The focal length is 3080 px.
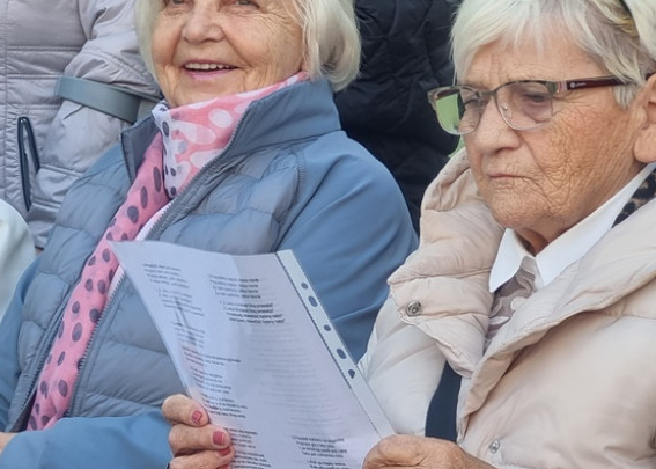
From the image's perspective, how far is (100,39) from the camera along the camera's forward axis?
7375mm

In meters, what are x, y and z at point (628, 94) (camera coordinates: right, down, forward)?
(0.46, -0.21, 4.69)

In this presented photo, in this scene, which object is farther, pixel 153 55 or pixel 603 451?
pixel 153 55

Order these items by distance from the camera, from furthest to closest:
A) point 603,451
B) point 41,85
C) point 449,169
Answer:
point 41,85, point 449,169, point 603,451

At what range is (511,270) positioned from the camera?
197 inches

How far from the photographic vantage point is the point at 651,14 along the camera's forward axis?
466cm

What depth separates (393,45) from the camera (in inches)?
280

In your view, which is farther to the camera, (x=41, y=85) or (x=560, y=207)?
(x=41, y=85)

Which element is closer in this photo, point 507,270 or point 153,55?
point 507,270

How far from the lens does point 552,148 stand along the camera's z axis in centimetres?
472

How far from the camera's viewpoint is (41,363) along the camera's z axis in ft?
19.9

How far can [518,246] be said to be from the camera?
5041 millimetres

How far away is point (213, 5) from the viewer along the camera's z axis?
20.6 feet

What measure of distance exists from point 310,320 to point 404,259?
6.00ft

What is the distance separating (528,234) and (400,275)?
0.75 feet

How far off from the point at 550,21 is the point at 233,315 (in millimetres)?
740

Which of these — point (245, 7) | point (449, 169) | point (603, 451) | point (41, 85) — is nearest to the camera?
point (603, 451)

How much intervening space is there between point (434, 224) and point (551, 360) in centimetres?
84

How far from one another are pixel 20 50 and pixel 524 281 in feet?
9.44

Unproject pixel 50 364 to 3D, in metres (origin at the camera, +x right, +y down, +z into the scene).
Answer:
(-0.54, 0.25, 6.01)

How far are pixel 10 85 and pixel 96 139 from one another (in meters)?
0.47

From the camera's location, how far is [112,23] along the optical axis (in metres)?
7.37

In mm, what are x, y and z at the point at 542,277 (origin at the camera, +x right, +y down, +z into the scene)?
(339, 68, 4884)
